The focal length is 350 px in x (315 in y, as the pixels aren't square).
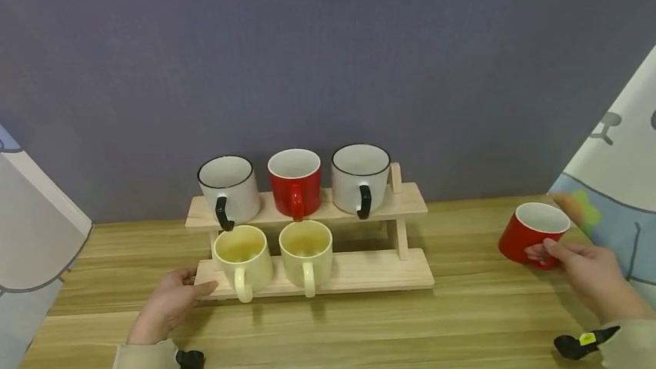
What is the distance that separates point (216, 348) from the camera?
1.658 feet

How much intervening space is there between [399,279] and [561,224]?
0.928ft

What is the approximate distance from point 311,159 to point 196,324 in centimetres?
35.3

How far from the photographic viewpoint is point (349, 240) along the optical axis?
704mm

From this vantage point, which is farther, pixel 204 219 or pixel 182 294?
pixel 204 219

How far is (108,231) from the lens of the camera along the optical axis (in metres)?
0.702

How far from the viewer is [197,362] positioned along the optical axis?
471mm

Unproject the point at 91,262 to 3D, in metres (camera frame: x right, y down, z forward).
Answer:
(-0.468, 0.169, 0.634)

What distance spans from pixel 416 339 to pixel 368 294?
4.16 inches

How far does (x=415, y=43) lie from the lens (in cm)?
49.0

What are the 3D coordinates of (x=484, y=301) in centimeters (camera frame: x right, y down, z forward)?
(25.4, 21.2, 58.0)

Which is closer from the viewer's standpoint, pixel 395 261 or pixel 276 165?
pixel 276 165

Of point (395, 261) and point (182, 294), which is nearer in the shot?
point (182, 294)

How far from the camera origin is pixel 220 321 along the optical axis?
543 mm

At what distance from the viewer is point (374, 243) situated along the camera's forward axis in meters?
0.718

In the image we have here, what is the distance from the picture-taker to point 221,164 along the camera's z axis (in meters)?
0.510

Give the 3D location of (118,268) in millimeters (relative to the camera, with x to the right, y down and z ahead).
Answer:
(-410, 182, 632)

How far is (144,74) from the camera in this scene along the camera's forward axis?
467mm

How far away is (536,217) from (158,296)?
0.610m

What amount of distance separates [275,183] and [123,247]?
0.397 m

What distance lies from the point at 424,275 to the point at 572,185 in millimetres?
406
